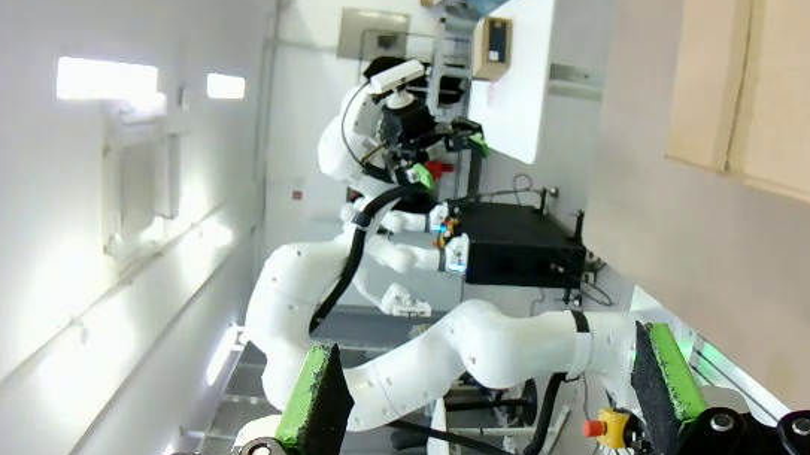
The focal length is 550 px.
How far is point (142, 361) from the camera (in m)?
2.568
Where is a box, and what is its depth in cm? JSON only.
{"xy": [493, 30], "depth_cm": 187.5}
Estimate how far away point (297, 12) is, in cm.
477.1
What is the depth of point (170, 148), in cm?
275.8
